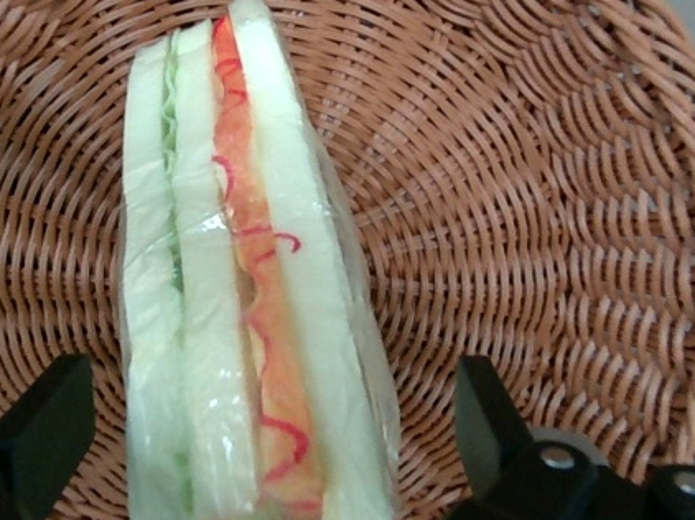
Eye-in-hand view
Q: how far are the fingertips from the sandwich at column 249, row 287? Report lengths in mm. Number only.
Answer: 38
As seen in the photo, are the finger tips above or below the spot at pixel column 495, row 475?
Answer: above
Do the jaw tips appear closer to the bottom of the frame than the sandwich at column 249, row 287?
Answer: yes
